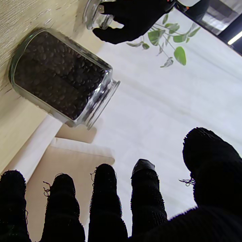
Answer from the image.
Q: Please report the distance between the lens and the spot at column 47, row 153. Reply in plain English.
A: About 21.9 inches.
Q: What depth would a depth sensor at the camera report for the spot at column 147, row 88? Reply in plain English.
A: Roughly 31.7 inches from the viewpoint.
Q: distance from camera to the spot at column 31, row 64? Reply in plain English.
A: Somewhere near 9.4 inches.
Q: What depth does the camera see the spot at column 166, row 47 at? Reply in plain English.
A: Close to 39.5 inches.
Q: Of the spot at column 22, row 126 and the spot at column 177, row 195, which sits deeper in the scene? Reply in plain English.
A: The spot at column 177, row 195 is more distant.
